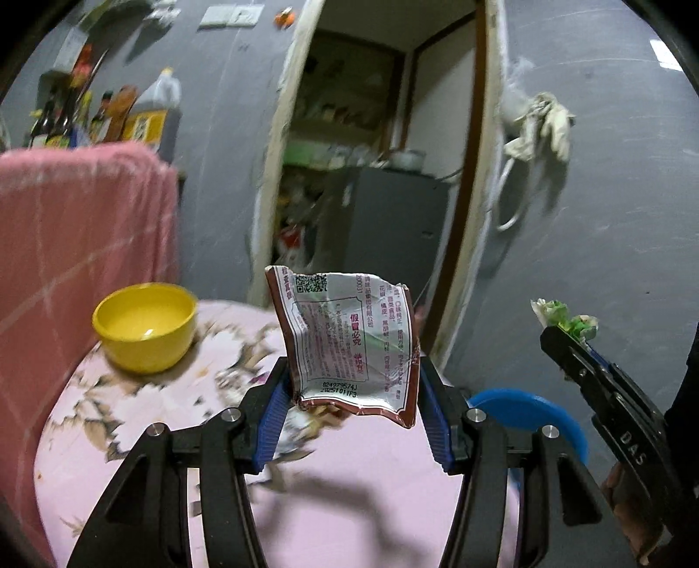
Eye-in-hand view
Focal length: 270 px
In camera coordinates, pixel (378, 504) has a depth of 0.159 m.
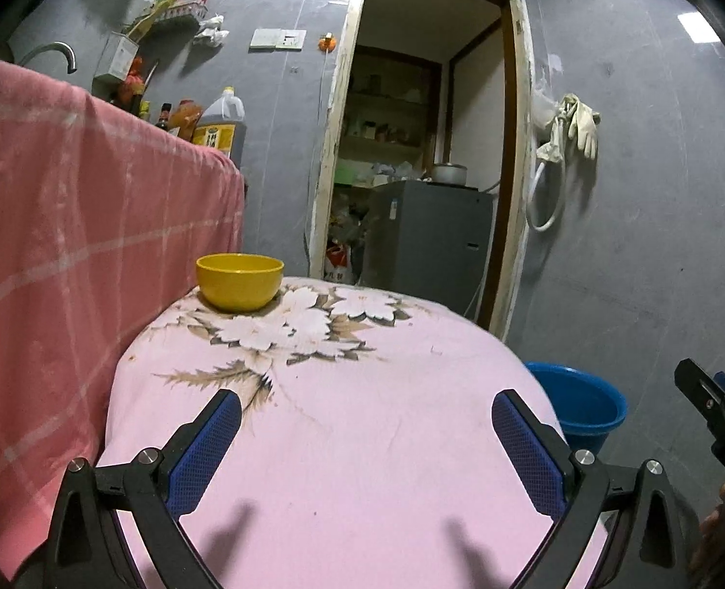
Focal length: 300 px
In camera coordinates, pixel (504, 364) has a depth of 0.321 m.
